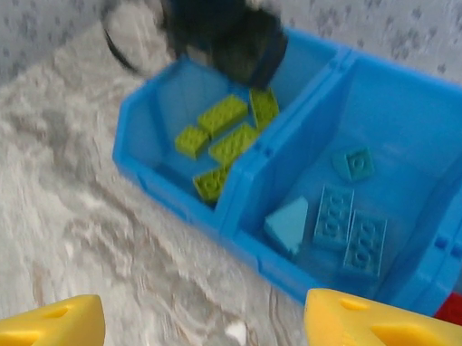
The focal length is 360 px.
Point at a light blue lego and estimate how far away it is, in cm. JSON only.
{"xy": [334, 215], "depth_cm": 36.2}
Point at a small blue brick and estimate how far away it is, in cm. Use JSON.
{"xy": [362, 260], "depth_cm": 33.1}
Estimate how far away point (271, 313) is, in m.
0.33
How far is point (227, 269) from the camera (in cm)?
36.1
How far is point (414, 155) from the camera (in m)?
0.39
